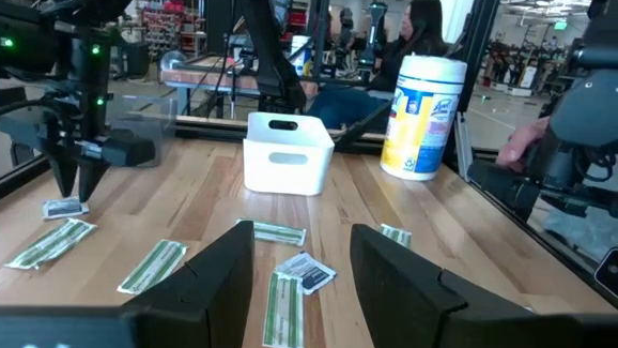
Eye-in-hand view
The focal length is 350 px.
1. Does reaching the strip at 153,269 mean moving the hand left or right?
Easy: left.
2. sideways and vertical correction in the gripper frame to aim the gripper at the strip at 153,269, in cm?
Shift 14.0 cm to the left and 15.2 cm down.
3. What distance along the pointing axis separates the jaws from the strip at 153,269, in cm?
About 20.7 cm, forward only.
